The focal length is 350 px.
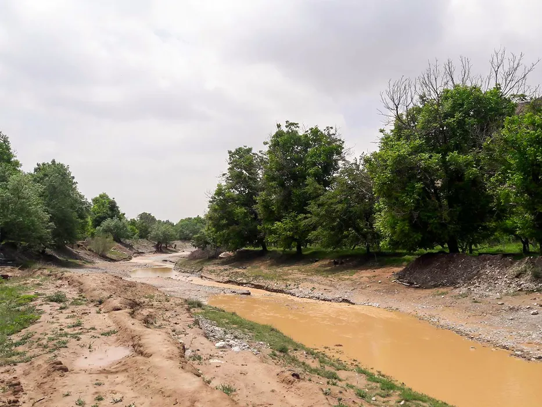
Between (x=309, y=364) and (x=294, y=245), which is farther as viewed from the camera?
(x=294, y=245)

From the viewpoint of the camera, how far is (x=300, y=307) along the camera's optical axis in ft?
65.0

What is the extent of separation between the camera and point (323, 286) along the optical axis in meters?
24.8

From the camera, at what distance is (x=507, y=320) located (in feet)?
45.7

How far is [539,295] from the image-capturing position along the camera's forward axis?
1485cm

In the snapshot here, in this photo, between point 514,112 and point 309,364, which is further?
point 514,112

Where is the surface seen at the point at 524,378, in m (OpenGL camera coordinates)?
(6.94, -4.77, -9.60)

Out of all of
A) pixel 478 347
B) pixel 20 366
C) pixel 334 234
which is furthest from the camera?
pixel 334 234

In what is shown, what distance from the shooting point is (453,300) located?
57.0 feet

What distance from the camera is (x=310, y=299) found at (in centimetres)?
2233

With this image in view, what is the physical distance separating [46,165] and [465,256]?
55.9 m

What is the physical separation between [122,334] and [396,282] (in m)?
17.2

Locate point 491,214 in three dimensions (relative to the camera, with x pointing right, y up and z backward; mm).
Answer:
(13678, -666, -21766)

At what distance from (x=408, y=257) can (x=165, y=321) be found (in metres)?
20.9

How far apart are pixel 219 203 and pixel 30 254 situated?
68.7 feet

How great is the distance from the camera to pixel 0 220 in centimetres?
3044

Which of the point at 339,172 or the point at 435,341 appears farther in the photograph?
the point at 339,172

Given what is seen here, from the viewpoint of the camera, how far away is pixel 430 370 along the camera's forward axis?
34.4 ft

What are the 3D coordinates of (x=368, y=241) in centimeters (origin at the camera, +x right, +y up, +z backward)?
(800, -307, -2880)

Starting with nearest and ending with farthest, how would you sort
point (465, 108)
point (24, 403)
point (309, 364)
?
point (24, 403) < point (309, 364) < point (465, 108)

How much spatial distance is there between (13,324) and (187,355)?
6.28 meters

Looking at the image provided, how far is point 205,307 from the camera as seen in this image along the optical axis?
55.1ft

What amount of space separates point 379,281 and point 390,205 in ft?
17.1
